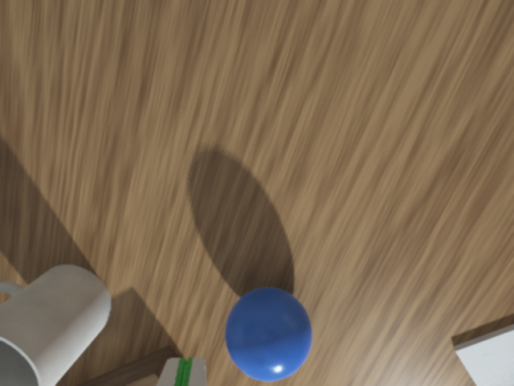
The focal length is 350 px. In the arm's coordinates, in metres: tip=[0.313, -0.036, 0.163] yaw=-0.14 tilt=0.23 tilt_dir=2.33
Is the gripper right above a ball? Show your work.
Ball: pixel (268, 334)
Spot straight below the gripper: (260, 201)
Gap right in the image ≈ 0.014 m
Gap up in the image ≈ -0.074 m
Image right, in the arm's axes = (cos(yaw), sin(yaw)) = (cos(-0.14), sin(-0.14)) = (0.990, -0.140)
Image up, in the arm's axes = (-sin(yaw), cos(yaw)) = (0.140, 0.990)
Move = gap right × image right + gap up × image up = 0.014 × (0.990, -0.140) + (-0.074) × (0.140, 0.990) = (0.003, -0.075) m
New position = tip + move = (0.313, -0.036) + (0.003, -0.075) = (0.316, -0.111) m
Distance to move = √(0.003² + (-0.075)²) = 0.075 m
Lined up (within 0.02 m)? 0.075 ≥ 0.02, so no
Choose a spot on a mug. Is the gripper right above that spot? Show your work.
Mug: pixel (50, 324)
Spot straight below the gripper: (260, 201)
Gap right in the image ≈ -0.149 m
Gap up in the image ≈ -0.084 m
Image right, in the arm's axes = (cos(yaw), sin(yaw)) = (cos(-0.14), sin(-0.14)) = (0.990, -0.140)
Image up, in the arm's axes = (-sin(yaw), cos(yaw)) = (0.140, 0.990)
Move = gap right × image right + gap up × image up = -0.149 × (0.990, -0.140) + (-0.084) × (0.140, 0.990) = (-0.159, -0.062) m
New position = tip + move = (0.313, -0.036) + (-0.159, -0.062) = (0.154, -0.098) m
Distance to move = √((-0.159)² + (-0.062)²) = 0.171 m
Lined up (within 0.02 m)? 0.171 ≥ 0.02, so no
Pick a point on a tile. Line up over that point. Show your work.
Tile: pixel (490, 358)
Spot straight below the gripper: (260, 201)
Gap right in the image ≈ 0.185 m
Gap up in the image ≈ -0.120 m
Image right, in the arm's axes = (cos(yaw), sin(yaw)) = (cos(-0.14), sin(-0.14)) = (0.990, -0.140)
Image up, in the arm's axes = (-sin(yaw), cos(yaw)) = (0.140, 0.990)
Move = gap right × image right + gap up × image up = 0.185 × (0.990, -0.140) + (-0.120) × (0.140, 0.990) = (0.166, -0.145) m
New position = tip + move = (0.313, -0.036) + (0.166, -0.145) = (0.479, -0.181) m
Distance to move = √(0.166² + (-0.145)²) = 0.220 m
Lined up before moving (within 0.02 m)? 0.220 ≥ 0.02, so no
